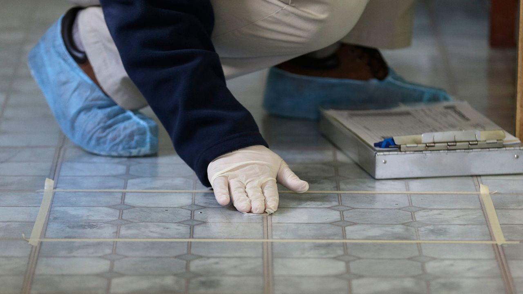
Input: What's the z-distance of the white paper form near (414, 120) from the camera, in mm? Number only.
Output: 1582
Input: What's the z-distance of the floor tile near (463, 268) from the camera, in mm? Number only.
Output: 1200
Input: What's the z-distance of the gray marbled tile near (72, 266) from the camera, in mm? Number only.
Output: 1197
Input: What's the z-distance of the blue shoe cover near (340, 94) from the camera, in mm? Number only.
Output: 1723
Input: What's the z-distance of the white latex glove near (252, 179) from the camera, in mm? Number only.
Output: 1352
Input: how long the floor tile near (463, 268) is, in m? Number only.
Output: 0.085
